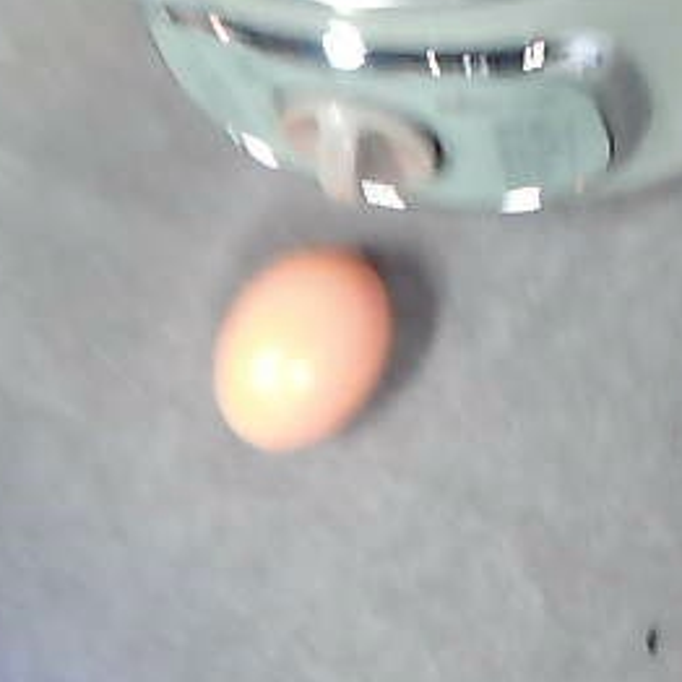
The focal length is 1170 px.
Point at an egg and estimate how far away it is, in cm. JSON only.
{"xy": [303, 350], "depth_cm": 30.9}
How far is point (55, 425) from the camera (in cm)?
35.9
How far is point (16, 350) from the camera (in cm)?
37.2
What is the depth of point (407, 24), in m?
0.23
